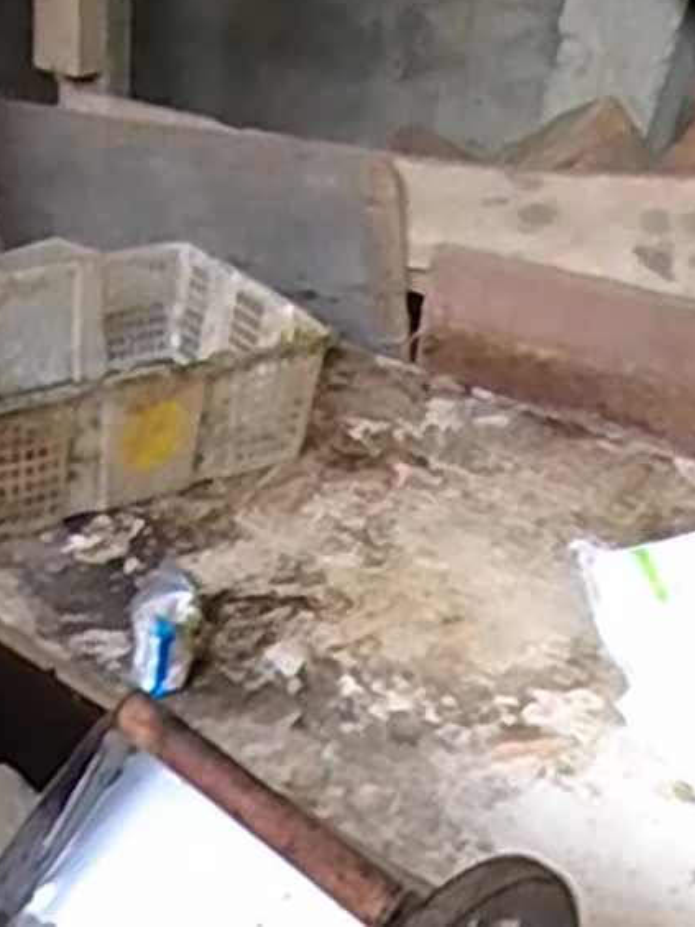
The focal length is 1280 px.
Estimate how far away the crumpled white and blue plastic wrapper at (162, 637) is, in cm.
115.1
